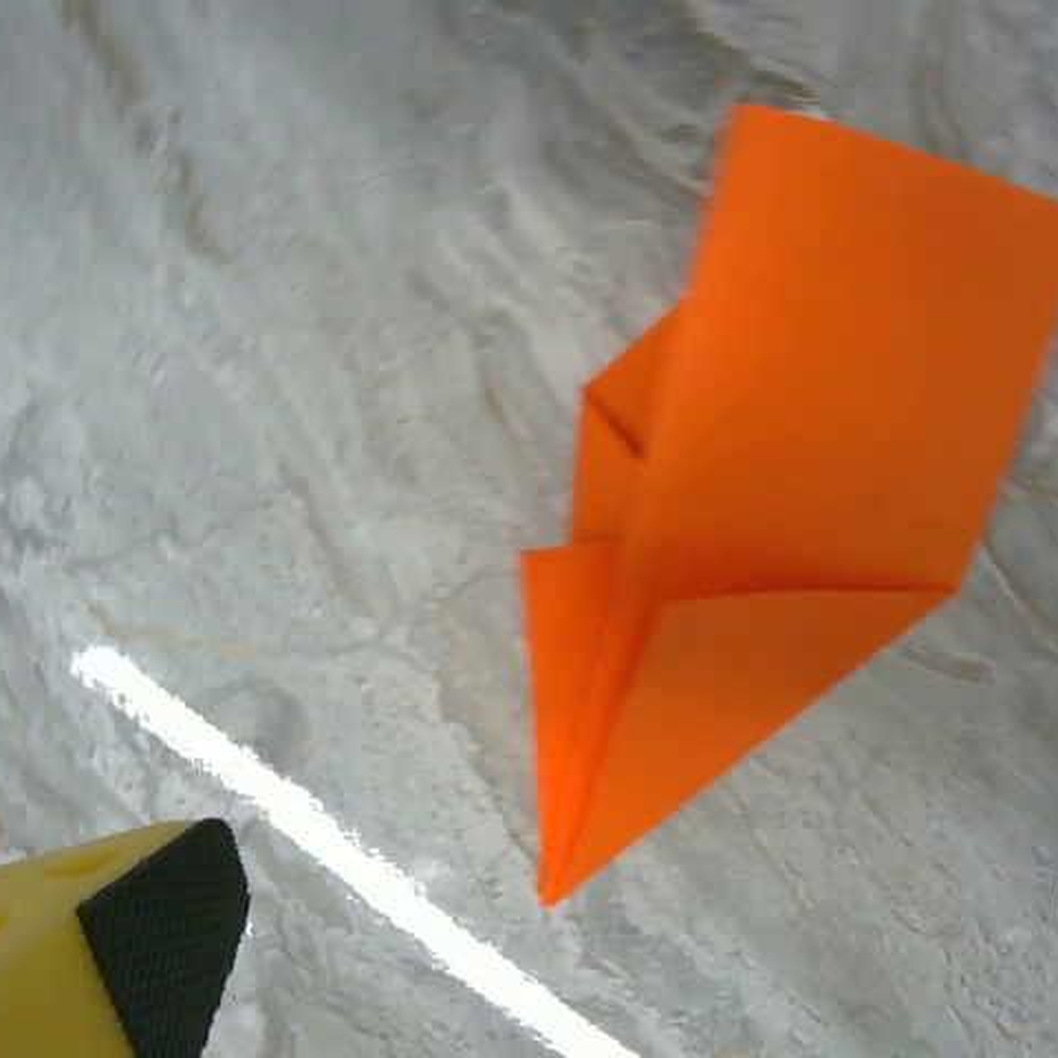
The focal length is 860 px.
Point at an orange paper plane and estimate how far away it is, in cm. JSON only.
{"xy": [799, 441], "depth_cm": 19.6}
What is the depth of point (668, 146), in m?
0.238
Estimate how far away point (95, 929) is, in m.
0.071
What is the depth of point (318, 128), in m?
0.237
